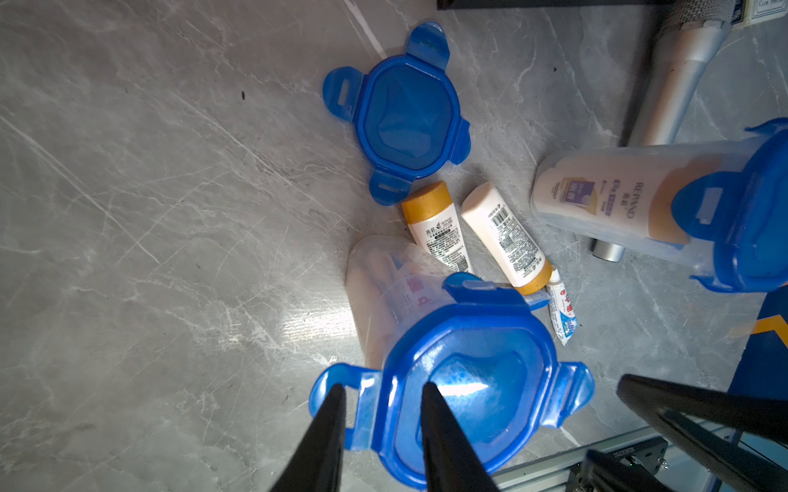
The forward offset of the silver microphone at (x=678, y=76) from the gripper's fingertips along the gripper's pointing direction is 22.3 cm.
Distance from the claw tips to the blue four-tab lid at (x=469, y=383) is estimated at 3.7 cm.
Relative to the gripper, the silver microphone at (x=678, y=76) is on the right.
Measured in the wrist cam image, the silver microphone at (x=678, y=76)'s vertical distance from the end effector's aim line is 10.1 cm up.
